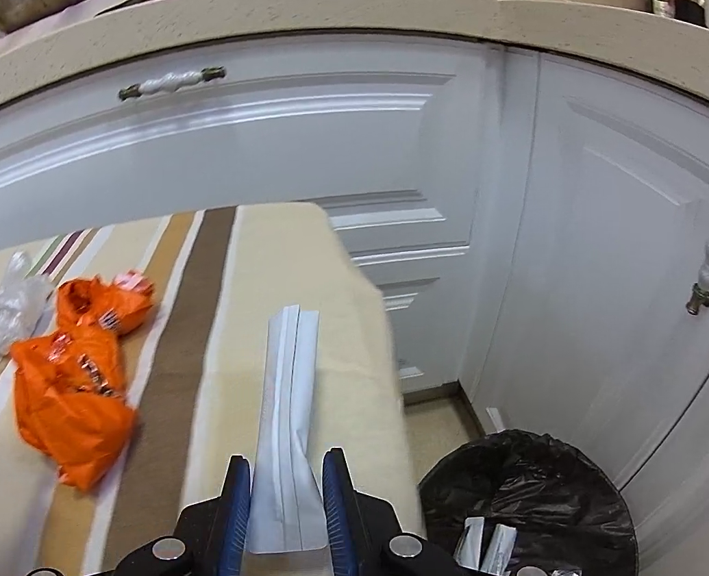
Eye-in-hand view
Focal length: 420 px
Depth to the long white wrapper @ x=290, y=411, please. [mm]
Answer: 130 mm
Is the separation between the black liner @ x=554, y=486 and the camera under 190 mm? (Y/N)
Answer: N
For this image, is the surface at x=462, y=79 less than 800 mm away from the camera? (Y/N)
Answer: Y
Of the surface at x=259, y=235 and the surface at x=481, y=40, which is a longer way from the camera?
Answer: the surface at x=481, y=40
